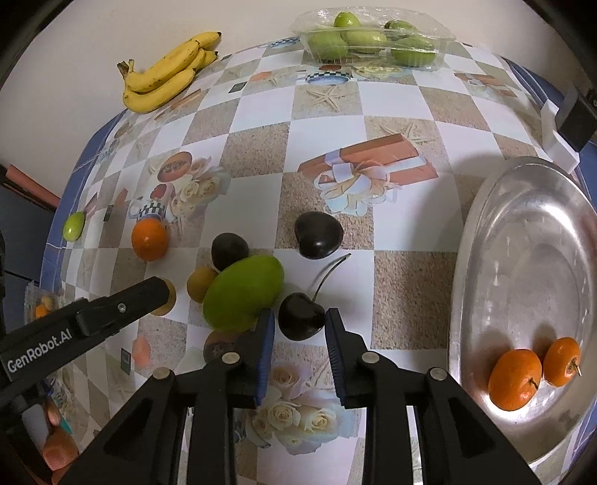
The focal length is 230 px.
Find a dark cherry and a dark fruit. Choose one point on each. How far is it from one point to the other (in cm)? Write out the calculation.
Dark cherry: at (301, 317), depth ≈ 11.9 cm
Dark fruit: at (318, 231), depth ≈ 12.9 cm
Difference in the image plane ≈ 4.8 cm
Depth difference = 12.9 - 11.9 = 1.0 cm
Distance = √(difference in the image plane² + depth difference²) = √(4.8² + 1.0²) = 4.9 cm
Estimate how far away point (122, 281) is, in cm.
19.3
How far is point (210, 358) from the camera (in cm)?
14.7
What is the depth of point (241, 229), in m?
0.168
